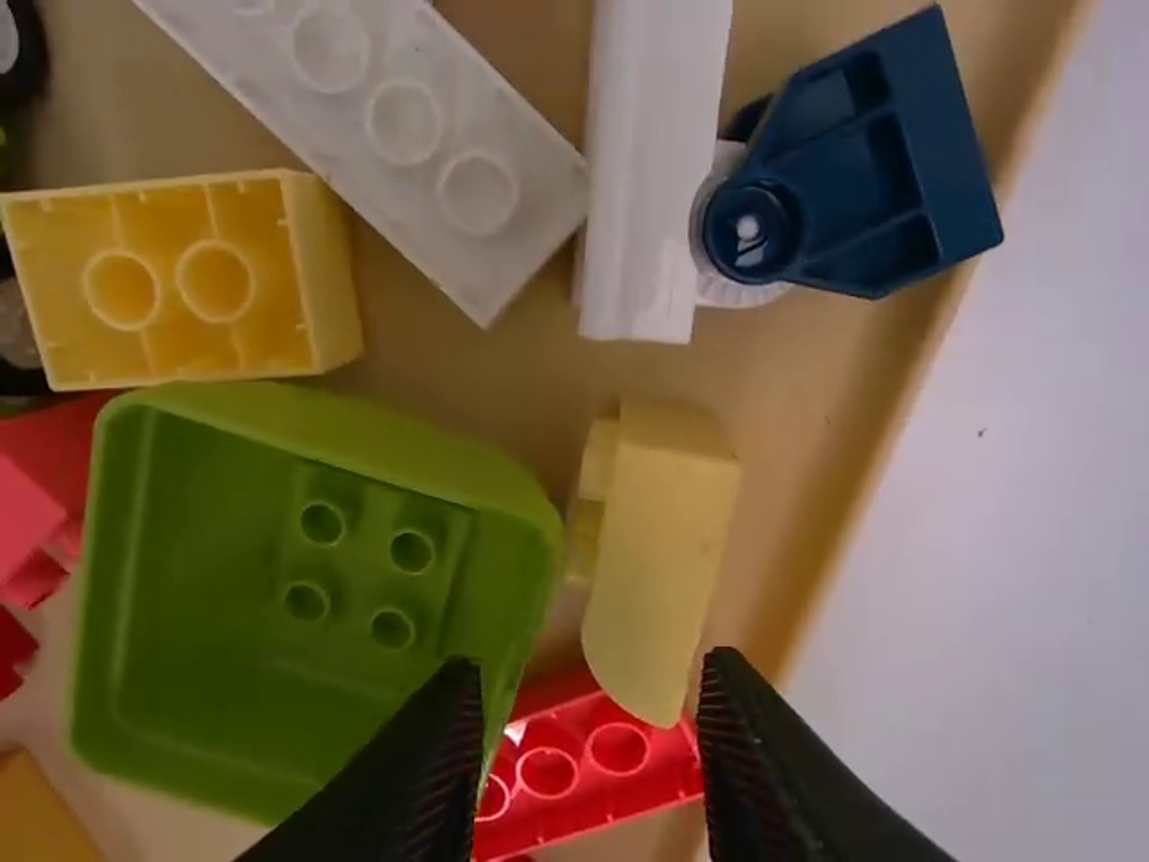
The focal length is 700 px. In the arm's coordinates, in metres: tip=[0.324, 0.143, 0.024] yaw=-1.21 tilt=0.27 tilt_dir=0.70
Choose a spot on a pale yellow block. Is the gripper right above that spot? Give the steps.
Pale yellow block: at (663, 537)
Going straight down, the gripper lands at: (604, 624)
Error right in the picture ≈ 0.009 m
Error up in the picture ≈ 0.016 m
Picture right, in the arm's axes = (cos(yaw), sin(yaw)) = (cos(-1.21), sin(-1.21)) = (0.353, -0.936)
Picture up, in the arm's axes = (-sin(yaw), cos(yaw)) = (0.936, 0.353)
Move = error right × picture right + error up × picture up = 0.009 × (0.353, -0.936) + 0.016 × (0.936, 0.353) = (0.018, -0.003) m
Goal = tip + move = (0.324, 0.143) + (0.018, -0.003) = (0.342, 0.140) m
Distance to move = √(0.018² + (-0.003)²) = 0.018 m
Lined up (within 0.02 m)? 0.018 < 0.02, so yes
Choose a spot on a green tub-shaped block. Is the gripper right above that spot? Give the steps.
Green tub-shaped block: at (271, 593)
Going straight down, the gripper lands at: (604, 624)
Error right in the picture ≈ -0.062 m
Error up in the picture ≈ -0.001 m
Picture right, in the arm's axes = (cos(yaw), sin(yaw)) = (cos(-1.21), sin(-1.21)) = (0.353, -0.936)
Picture up, in the arm's axes = (-sin(yaw), cos(yaw)) = (0.936, 0.353)
Move = error right × picture right + error up × picture up = -0.062 × (0.353, -0.936) + (-0.001) × (0.936, 0.353) = (-0.023, 0.058) m
Goal = tip + move = (0.324, 0.143) + (-0.023, 0.058) = (0.301, 0.201) m
Distance to move = √((-0.023)² + 0.058²) = 0.062 m
Lined up (within 0.02 m)? 0.062 ≥ 0.02, so no
